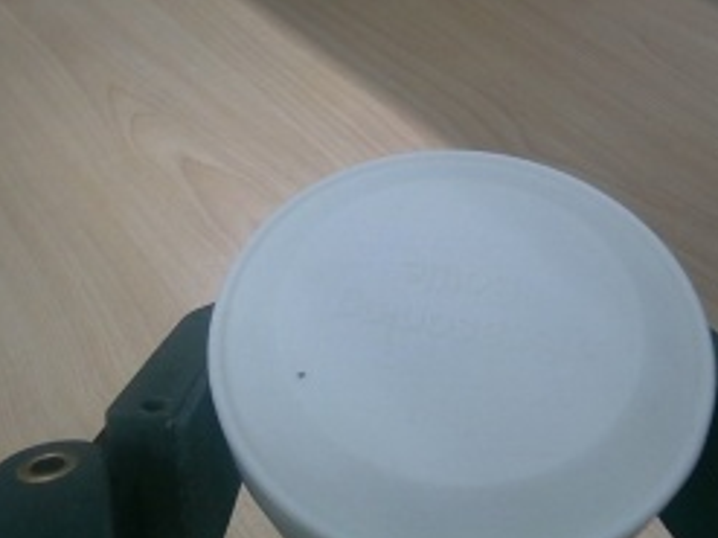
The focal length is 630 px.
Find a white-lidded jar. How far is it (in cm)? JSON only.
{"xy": [466, 373], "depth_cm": 7.7}
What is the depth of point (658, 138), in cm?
43.8
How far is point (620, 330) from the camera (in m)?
0.08
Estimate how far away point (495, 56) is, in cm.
49.7
